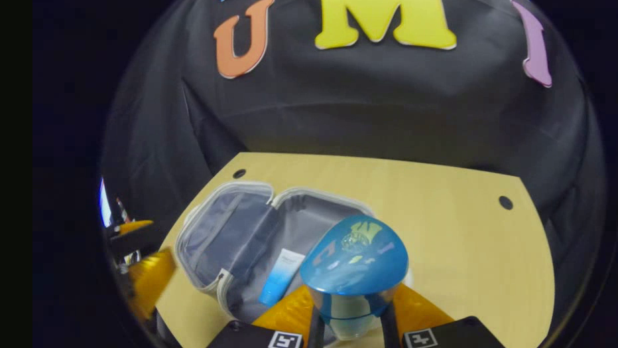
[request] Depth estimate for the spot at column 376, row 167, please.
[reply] About 56.5 centimeters from the camera.
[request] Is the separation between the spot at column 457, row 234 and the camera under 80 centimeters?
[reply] Yes.
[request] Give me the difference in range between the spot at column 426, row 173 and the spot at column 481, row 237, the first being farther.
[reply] About 19.5 centimeters further away.
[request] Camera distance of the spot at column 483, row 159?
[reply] That's 50.4 centimeters.
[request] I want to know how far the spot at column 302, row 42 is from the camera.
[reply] Roughly 50.0 centimeters.
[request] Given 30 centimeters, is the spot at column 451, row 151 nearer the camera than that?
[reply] No.
